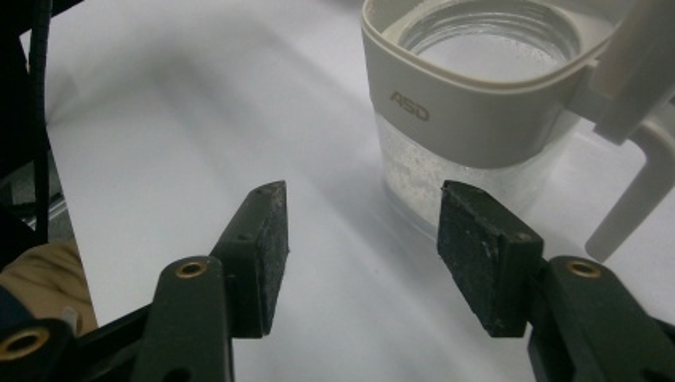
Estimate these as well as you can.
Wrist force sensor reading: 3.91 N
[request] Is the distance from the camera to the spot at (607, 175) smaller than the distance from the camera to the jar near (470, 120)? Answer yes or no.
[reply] No
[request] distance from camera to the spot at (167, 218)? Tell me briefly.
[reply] Roughly 222 millimetres.
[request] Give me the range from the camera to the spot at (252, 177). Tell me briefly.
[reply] Its depth is about 225 millimetres.
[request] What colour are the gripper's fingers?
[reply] Black
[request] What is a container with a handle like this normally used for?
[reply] It is normally used for holding and pouring food or drink ingredients.
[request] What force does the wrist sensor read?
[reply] The wrist force sensor reads 3.91 N.
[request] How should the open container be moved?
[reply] Keep it upright and move it slowly so the contents don't spill.
